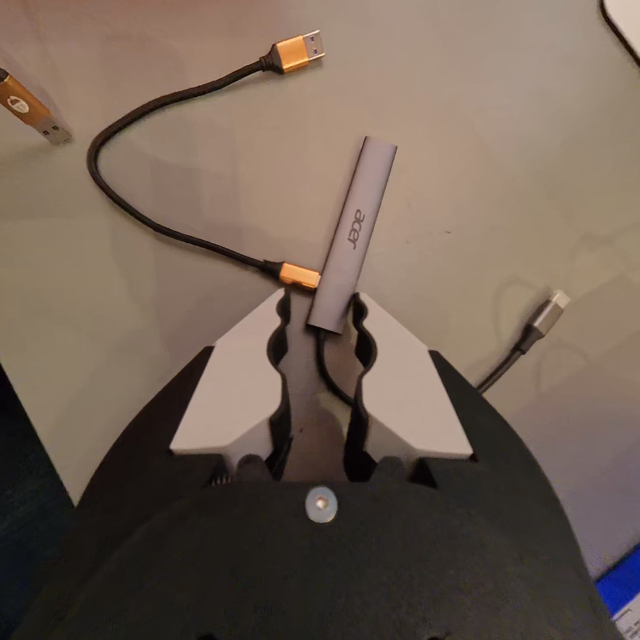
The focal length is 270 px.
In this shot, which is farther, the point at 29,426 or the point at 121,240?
the point at 29,426

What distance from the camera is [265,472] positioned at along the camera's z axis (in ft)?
0.19

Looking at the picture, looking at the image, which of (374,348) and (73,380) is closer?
(374,348)

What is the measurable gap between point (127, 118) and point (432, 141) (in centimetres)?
18.8

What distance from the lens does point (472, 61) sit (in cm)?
18.6

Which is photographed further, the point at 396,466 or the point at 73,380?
the point at 73,380

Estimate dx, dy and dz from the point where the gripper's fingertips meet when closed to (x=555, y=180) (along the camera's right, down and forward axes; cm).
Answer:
(15.5, -7.7, 2.5)

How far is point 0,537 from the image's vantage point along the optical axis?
16.5cm

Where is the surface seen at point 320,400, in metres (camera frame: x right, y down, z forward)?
(0.000, 0.044, 0.148)

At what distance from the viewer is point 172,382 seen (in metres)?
0.08

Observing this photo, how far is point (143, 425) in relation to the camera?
6.7cm

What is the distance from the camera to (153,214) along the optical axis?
6.13 inches

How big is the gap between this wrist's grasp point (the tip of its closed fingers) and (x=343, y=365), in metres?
0.04

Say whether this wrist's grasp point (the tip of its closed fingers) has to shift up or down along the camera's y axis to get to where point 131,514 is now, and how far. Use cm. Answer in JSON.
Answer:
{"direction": "down", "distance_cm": 5.2}

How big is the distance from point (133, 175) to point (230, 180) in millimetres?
56

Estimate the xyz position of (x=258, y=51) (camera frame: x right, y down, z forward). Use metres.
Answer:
(-0.040, -0.175, 0.175)

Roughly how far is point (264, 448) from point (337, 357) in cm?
8.6

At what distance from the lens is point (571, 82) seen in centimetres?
18.9

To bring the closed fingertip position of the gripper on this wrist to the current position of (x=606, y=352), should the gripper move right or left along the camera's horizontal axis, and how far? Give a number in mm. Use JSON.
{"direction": "right", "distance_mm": 174}

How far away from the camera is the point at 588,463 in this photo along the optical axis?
0.502 ft

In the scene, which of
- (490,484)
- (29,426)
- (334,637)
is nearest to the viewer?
(334,637)

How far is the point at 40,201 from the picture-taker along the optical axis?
0.498 feet

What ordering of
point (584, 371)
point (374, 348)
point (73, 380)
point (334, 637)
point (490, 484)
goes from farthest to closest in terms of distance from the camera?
point (584, 371), point (73, 380), point (374, 348), point (490, 484), point (334, 637)

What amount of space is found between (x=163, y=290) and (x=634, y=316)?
285 mm

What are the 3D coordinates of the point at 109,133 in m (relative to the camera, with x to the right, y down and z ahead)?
(-0.122, -0.108, 0.156)

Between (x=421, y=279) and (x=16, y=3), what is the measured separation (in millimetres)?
303

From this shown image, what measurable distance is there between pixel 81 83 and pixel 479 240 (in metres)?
0.26
